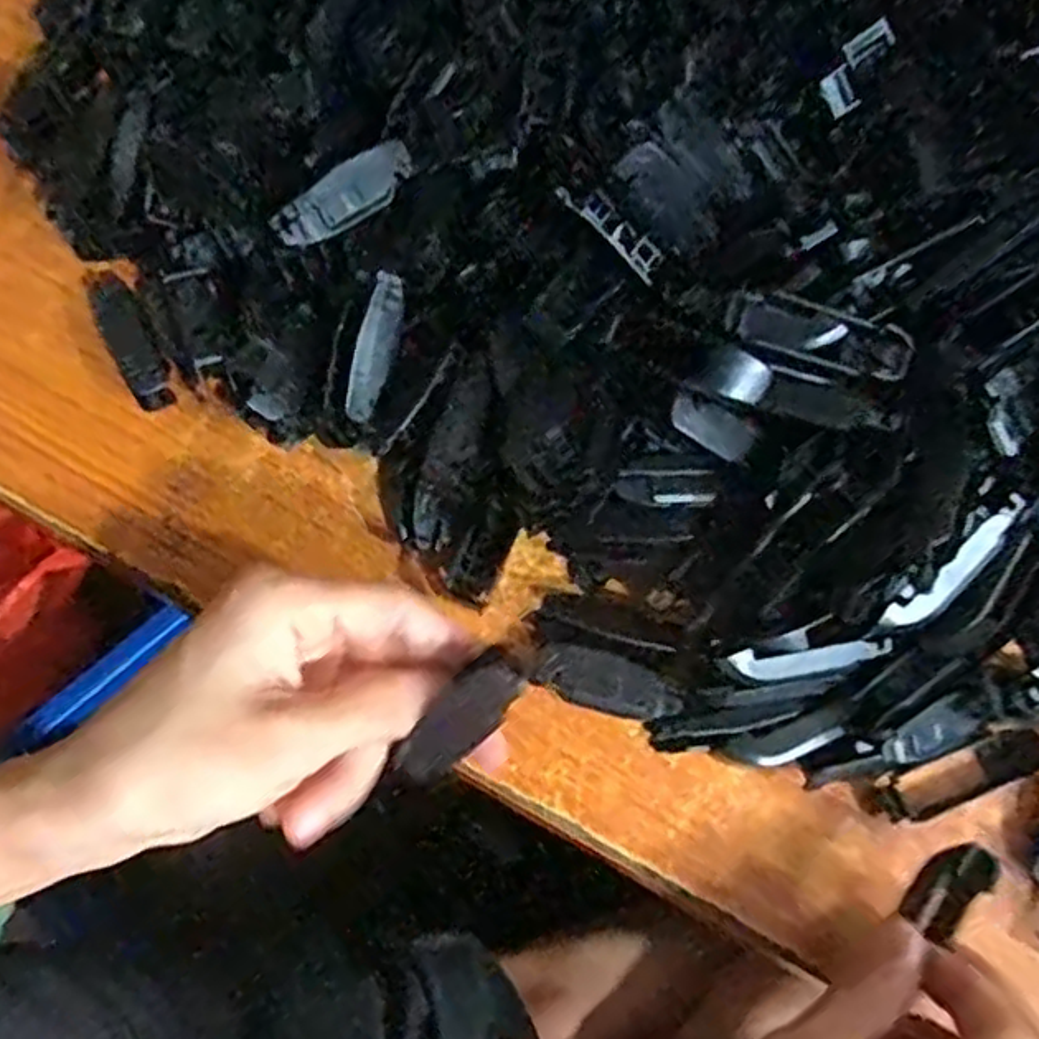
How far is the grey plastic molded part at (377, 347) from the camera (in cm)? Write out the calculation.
Edges: (394, 274), (357, 425)
Actual size ~ 5.2 cm
Size in pixels = sqrt((394 - 357)**2 + (425 - 274)**2) = 155 px
Focal length ~ 930 px
Distance = focal length * actual size / size in pixels = 930 * 5.2 / 155 = 31.2 cm
